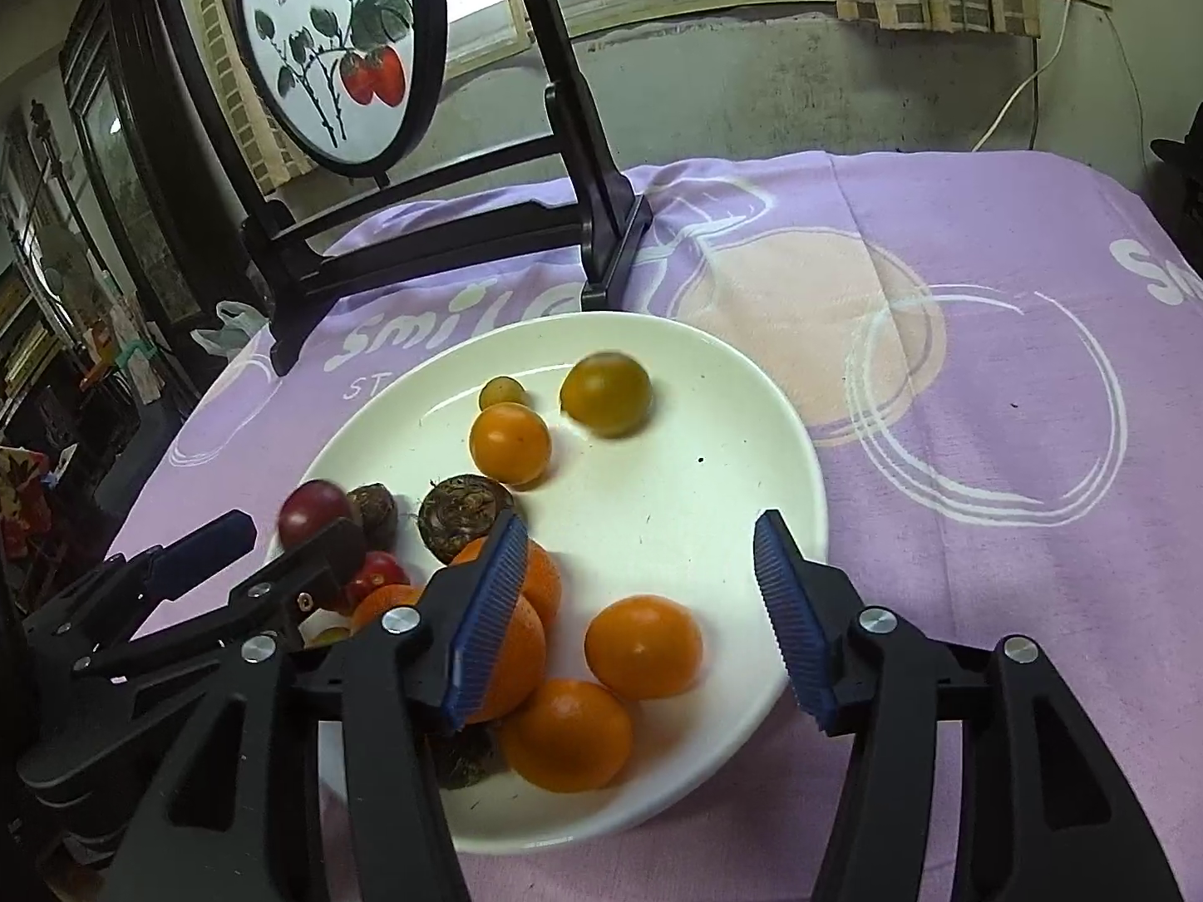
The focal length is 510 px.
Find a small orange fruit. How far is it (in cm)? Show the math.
Pixel: (507, 439)
Endpoints: (472, 428), (550, 459)
Size in the image = √((550 − 472)² + (459 − 428)²) = 84 px
True size ≈ 3.8 cm
Distance = focal length × true size / size in the image = 510 × 3.8 / 84 = 23.1 cm
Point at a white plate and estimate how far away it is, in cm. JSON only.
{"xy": [655, 510], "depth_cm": 20.7}
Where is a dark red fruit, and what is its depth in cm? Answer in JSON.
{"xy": [318, 502], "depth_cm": 17.3}
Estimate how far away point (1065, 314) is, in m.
0.206
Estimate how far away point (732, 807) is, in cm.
12.1
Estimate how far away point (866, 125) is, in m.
0.782
